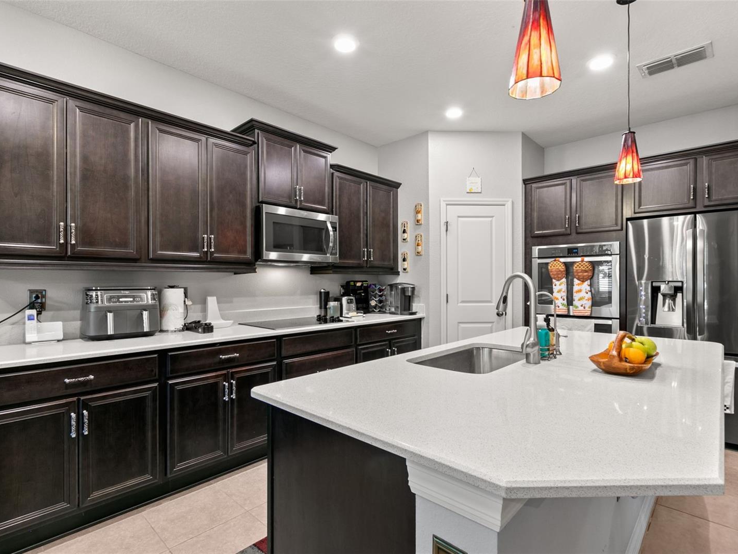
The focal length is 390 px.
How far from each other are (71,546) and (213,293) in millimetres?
1683

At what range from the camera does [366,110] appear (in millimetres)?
3641

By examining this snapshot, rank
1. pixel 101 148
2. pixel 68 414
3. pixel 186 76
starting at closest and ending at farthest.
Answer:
1. pixel 68 414
2. pixel 101 148
3. pixel 186 76

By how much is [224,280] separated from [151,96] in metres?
1.40

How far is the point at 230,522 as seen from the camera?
2067 millimetres

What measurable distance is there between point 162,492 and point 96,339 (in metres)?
0.97

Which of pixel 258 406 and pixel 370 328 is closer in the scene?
pixel 258 406

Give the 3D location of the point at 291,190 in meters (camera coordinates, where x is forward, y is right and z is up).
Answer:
(3.22, -0.64, 0.70)

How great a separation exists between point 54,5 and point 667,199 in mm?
4521

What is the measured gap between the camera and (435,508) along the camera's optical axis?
84 cm

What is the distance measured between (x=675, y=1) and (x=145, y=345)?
348 cm

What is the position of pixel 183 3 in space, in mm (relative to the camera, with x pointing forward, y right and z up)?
(2205, -1037, 1522)

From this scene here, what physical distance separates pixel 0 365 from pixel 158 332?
912 millimetres

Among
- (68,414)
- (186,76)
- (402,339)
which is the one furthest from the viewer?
(402,339)

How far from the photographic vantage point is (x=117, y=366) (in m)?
2.06

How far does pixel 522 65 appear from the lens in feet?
3.67

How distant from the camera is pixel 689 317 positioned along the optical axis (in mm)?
3145

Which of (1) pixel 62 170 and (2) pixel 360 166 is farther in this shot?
(2) pixel 360 166

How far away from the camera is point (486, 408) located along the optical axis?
3.47 feet

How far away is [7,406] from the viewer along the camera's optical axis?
1763mm

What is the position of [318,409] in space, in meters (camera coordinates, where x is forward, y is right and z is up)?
(1.07, -0.14, -0.36)

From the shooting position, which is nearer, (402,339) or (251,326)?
(251,326)

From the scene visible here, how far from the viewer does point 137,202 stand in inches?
94.8
